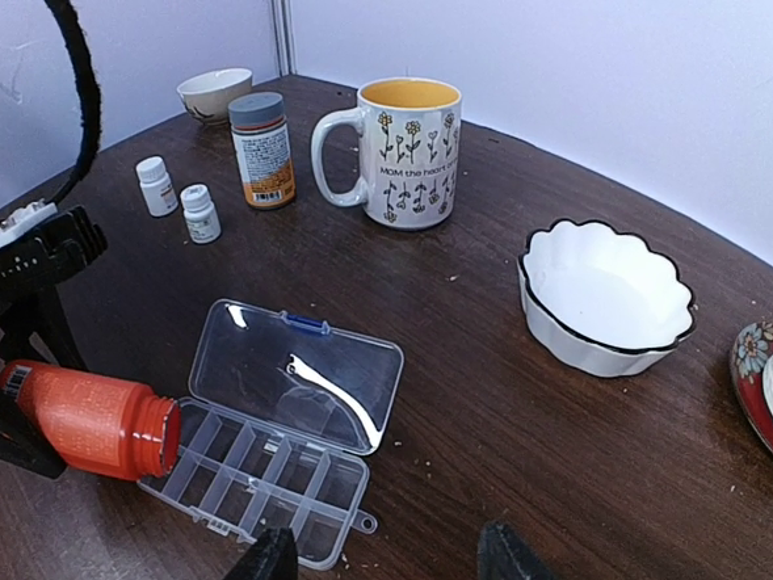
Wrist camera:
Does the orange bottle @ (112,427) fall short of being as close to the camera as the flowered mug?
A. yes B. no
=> B.
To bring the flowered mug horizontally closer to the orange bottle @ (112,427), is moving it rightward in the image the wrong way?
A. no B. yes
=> B.
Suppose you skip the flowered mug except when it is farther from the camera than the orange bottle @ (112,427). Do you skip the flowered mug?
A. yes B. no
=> B.
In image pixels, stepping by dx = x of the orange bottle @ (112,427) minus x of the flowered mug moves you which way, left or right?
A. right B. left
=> B.
